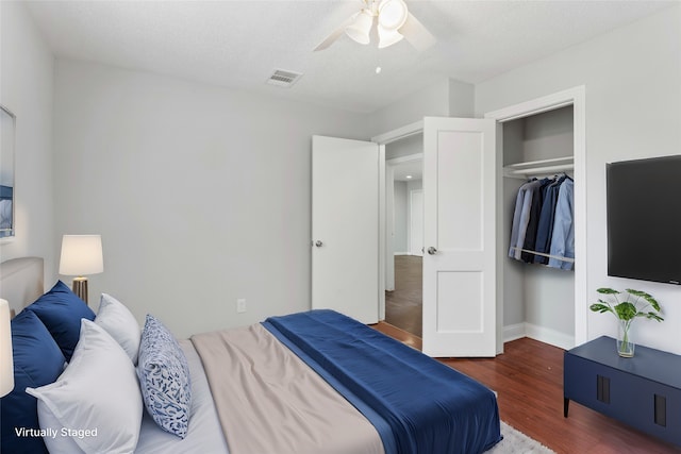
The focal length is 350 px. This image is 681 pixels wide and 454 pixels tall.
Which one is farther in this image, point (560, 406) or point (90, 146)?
point (90, 146)

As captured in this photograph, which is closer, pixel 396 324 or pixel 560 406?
pixel 560 406

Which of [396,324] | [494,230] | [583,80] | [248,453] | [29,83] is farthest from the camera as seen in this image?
[396,324]

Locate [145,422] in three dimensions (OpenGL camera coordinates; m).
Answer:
(-0.69, -0.69, -1.23)

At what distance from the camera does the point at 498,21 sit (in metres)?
2.27

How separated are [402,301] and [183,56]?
13.5 feet

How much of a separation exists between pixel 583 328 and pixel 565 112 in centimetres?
208

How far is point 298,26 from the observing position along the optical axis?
2.31 meters

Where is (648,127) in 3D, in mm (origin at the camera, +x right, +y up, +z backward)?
(1949, 633, -2211)

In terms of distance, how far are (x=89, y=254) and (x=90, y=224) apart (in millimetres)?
786

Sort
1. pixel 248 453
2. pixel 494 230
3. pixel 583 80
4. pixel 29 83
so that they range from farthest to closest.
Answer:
pixel 494 230 → pixel 583 80 → pixel 29 83 → pixel 248 453

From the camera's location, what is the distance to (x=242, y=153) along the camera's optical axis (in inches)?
137

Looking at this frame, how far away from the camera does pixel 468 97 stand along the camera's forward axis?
10.9 feet

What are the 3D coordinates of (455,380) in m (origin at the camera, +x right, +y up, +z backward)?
(0.51, -0.67, -1.53)

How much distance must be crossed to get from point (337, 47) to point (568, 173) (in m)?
2.51

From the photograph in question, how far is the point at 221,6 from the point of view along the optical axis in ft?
6.89

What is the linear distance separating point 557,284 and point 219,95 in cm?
381

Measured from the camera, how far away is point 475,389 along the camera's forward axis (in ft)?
4.80

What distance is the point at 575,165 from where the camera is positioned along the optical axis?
2605 millimetres

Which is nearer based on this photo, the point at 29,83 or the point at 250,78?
the point at 29,83

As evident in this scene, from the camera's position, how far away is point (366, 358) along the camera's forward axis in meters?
1.73

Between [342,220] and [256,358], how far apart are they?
7.51 feet

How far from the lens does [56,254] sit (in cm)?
279
